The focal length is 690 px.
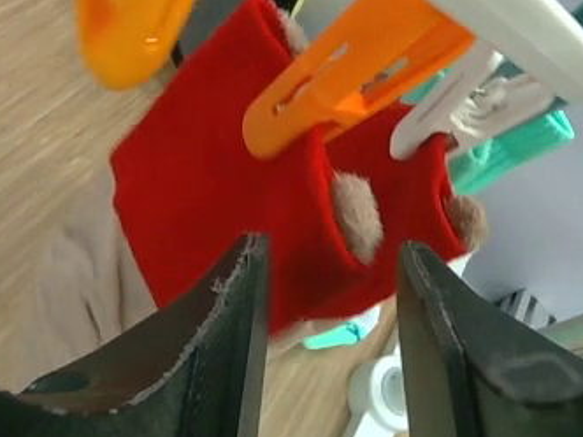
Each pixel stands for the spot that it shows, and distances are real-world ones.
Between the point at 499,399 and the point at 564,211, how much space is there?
58.5cm

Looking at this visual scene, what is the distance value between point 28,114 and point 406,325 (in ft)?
1.334

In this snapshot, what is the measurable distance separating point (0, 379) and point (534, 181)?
17.35 inches

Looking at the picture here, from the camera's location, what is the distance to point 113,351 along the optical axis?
89 millimetres

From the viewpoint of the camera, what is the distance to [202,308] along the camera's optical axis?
10.4 cm

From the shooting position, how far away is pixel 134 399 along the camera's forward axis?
67 mm

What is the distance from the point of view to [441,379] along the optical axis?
0.290ft

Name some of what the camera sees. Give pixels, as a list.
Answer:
- red sock cuff [206, 183]

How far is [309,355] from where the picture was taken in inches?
20.70

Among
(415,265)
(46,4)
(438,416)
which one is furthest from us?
(46,4)

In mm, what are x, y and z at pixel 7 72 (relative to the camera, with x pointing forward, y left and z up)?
(479, 193, 100)

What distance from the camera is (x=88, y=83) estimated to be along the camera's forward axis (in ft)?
1.674

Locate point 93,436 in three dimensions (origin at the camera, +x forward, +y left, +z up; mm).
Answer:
(49, 13, -15)

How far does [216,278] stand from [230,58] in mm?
96

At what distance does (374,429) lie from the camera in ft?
1.671

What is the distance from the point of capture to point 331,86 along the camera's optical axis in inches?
6.71

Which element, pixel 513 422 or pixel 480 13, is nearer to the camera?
pixel 513 422
